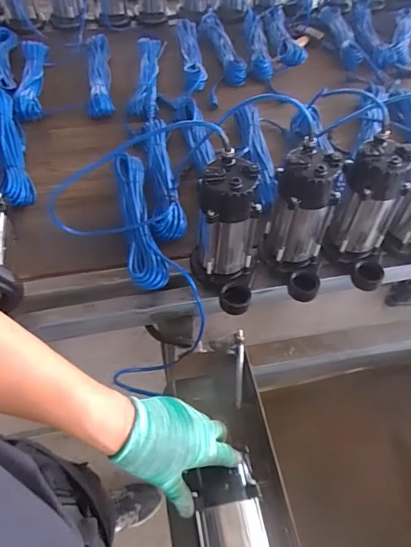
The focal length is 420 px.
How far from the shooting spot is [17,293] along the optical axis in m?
0.687

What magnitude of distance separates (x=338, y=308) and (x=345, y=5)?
3.505 ft

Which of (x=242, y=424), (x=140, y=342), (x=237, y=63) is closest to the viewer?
(x=242, y=424)

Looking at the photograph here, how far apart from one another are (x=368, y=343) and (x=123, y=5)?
4.131 ft

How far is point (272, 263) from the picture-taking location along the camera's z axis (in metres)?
0.782

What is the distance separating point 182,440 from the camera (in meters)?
0.454

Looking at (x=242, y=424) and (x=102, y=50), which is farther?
(x=102, y=50)

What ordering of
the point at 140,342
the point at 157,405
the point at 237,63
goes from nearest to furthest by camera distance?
the point at 157,405, the point at 237,63, the point at 140,342

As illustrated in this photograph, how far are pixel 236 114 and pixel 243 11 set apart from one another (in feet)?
1.936

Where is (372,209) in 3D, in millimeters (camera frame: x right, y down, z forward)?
(300, -115, 747)

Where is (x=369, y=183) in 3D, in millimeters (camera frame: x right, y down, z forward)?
(268, -148, 681)

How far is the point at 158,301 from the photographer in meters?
0.755

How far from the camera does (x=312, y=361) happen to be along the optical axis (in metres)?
0.724

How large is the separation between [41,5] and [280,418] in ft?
4.234

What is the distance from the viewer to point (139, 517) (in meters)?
1.194

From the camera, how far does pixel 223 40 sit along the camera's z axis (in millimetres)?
1245

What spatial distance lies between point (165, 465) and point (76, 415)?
0.366 feet

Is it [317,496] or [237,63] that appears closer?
[317,496]

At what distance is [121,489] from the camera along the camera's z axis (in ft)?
4.047

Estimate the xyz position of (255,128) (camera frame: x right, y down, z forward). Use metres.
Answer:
(0.121, -0.353, 1.013)

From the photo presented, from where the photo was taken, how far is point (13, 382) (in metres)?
0.393

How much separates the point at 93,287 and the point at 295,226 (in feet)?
1.260

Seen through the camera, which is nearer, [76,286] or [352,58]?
[76,286]
